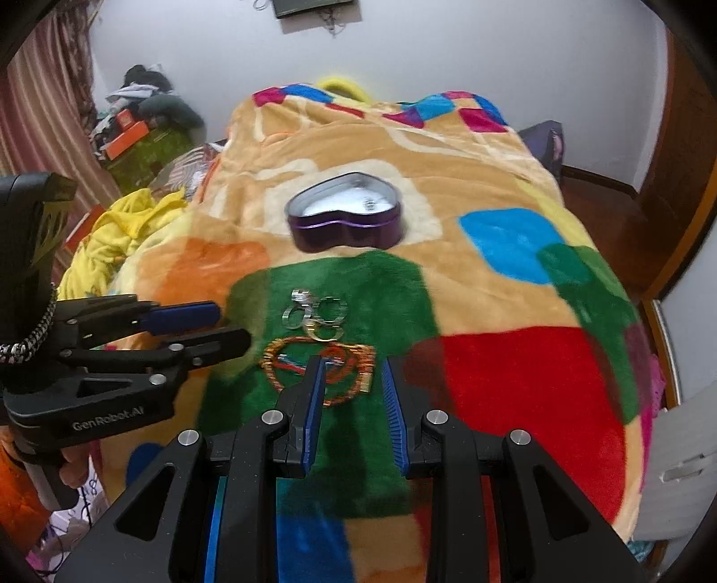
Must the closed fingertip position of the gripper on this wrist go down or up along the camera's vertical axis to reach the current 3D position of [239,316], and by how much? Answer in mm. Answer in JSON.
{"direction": "up", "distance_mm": 22}

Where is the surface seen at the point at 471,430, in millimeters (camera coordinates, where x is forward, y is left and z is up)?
(68, -35, -39)

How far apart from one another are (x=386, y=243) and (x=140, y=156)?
5.527 feet

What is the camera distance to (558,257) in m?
0.187

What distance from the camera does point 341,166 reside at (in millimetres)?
320

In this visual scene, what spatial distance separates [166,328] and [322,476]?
131mm

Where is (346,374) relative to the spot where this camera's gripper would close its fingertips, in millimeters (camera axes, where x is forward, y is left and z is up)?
(24, 3, -8)

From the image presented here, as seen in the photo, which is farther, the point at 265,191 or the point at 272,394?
the point at 265,191

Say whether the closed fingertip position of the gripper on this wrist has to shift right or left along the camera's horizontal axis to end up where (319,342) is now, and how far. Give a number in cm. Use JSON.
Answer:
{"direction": "left", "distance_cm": 2.0}

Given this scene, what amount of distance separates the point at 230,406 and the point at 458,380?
5.22 inches

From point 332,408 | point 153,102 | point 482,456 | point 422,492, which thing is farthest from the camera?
point 153,102

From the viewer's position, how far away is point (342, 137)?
0.347 m

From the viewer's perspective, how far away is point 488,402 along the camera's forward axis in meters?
0.128

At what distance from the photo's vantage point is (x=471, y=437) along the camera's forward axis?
0.214 feet

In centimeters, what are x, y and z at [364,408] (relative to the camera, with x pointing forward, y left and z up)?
(14.0, -0.8, -6.0)

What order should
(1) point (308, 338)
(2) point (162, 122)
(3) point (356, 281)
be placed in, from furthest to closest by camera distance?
(2) point (162, 122)
(3) point (356, 281)
(1) point (308, 338)

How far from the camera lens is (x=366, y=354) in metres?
0.160

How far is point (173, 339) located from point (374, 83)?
1514 mm

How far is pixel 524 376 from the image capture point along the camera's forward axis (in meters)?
0.130

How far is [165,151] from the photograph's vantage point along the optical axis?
1250 millimetres

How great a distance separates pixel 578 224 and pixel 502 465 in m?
0.312

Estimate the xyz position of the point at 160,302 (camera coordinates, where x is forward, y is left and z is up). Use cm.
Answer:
(18.1, 14.8, -0.5)

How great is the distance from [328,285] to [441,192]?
160 mm

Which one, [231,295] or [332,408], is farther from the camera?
[231,295]

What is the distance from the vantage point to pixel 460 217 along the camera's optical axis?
0.235 m

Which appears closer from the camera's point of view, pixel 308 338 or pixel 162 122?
pixel 308 338

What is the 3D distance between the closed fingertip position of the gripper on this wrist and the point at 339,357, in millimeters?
33
